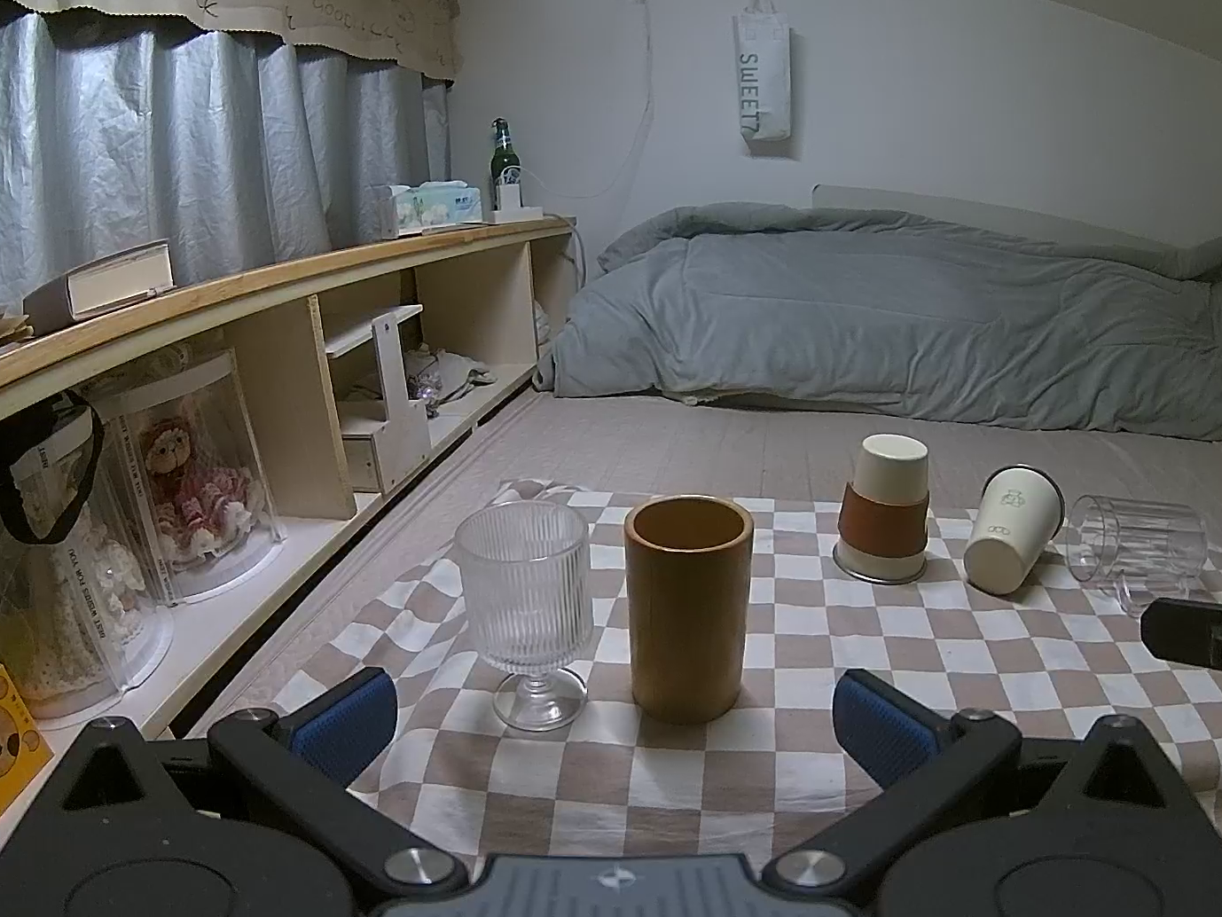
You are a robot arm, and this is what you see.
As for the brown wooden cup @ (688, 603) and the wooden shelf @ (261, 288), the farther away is the wooden shelf.
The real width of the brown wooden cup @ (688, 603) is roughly 6.6 centimetres.
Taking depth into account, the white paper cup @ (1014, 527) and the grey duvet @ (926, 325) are 77.1 centimetres apart.
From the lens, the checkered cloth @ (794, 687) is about 40.5 centimetres away.
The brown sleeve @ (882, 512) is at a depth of 49.4 centimetres.
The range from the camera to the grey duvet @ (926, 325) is 109.3 centimetres.
